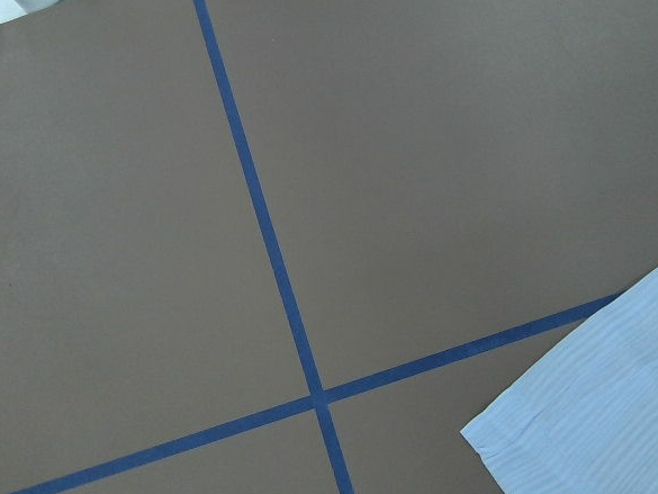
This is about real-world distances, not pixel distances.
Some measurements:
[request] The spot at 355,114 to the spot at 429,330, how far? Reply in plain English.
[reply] Roughly 17.8 cm in a straight line.
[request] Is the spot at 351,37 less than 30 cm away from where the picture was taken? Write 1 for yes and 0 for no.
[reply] 0
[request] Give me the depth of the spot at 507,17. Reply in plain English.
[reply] It's 42.9 cm away.
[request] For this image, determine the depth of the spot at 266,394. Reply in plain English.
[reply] 37.5 cm from the camera.
